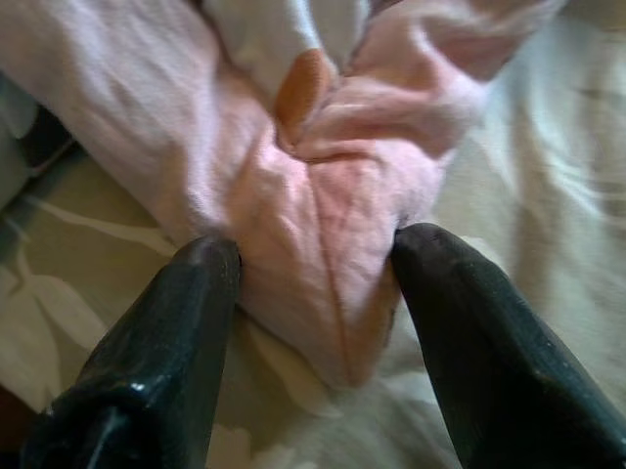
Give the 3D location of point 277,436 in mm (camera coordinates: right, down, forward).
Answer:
(-8, 53, 102)

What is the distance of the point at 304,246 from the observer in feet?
0.30

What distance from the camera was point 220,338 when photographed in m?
0.08

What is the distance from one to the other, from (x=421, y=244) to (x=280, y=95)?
55 mm

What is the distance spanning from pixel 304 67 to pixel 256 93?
1.5cm

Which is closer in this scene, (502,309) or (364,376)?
(502,309)

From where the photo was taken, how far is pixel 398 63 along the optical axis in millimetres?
102

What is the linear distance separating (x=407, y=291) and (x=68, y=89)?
95mm

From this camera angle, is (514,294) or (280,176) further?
(280,176)

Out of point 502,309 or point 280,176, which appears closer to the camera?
point 502,309

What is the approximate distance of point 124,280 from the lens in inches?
4.59

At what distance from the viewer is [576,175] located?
115mm

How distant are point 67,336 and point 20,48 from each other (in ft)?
0.26

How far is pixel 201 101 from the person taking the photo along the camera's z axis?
0.331 ft

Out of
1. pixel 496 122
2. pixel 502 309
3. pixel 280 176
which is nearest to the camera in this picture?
pixel 502 309

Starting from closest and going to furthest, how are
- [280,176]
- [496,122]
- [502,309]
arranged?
[502,309], [280,176], [496,122]

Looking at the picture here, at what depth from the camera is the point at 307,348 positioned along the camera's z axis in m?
0.10

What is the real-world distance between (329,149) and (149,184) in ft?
0.17

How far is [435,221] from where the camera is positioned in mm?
106

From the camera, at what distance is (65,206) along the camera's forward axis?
0.408 ft

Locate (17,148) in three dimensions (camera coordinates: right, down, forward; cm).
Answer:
(-8.0, -2.4, 10.8)

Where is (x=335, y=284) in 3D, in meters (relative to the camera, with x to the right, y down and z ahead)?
(0.007, 0.012, 0.092)

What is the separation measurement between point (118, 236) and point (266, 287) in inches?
2.05
